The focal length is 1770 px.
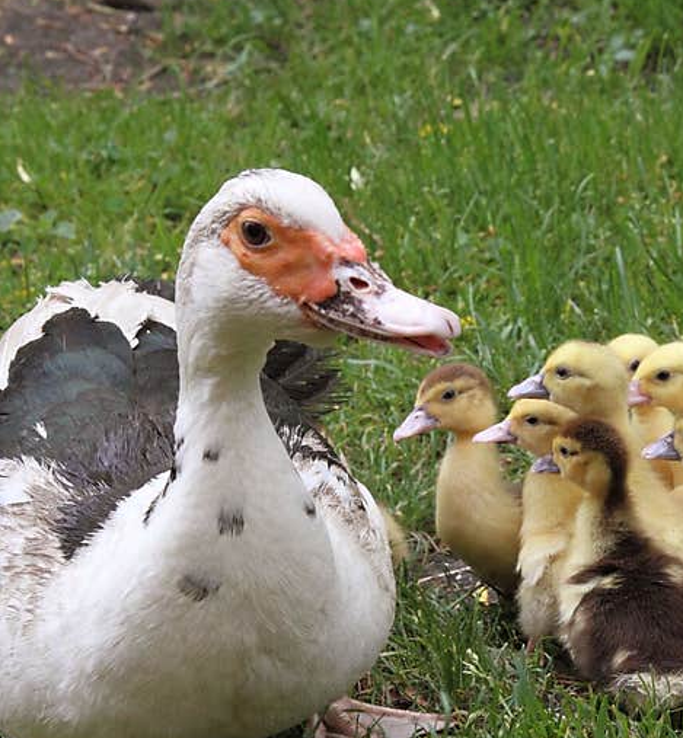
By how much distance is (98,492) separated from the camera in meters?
3.41

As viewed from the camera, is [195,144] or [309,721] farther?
[195,144]

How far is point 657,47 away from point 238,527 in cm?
400

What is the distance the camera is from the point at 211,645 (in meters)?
2.98

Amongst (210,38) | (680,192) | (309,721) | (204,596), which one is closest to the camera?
(204,596)

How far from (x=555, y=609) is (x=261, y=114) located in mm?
3090

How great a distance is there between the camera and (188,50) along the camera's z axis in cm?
730

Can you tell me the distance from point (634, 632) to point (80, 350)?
1.34 m

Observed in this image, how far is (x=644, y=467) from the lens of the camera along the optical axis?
3914mm

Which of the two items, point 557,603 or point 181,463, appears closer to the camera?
point 181,463

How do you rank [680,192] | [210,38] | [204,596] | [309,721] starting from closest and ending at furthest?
[204,596]
[309,721]
[680,192]
[210,38]

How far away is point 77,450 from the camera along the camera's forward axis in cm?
356

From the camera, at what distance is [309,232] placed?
111 inches

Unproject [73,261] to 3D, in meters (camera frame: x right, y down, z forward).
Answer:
(-0.83, -0.33, 5.53)

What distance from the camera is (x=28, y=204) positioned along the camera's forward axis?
600cm

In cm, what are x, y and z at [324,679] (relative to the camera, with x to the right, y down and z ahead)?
(-3, 55, 314)

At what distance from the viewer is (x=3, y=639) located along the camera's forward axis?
3.21m

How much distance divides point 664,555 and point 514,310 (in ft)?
4.28

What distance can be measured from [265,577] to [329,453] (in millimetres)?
715

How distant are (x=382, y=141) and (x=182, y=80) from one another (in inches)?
53.1

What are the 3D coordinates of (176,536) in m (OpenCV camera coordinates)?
(-0.28, 0.28, 2.95)

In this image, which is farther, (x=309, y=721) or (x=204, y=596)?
(x=309, y=721)

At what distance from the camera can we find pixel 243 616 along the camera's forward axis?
2969 millimetres
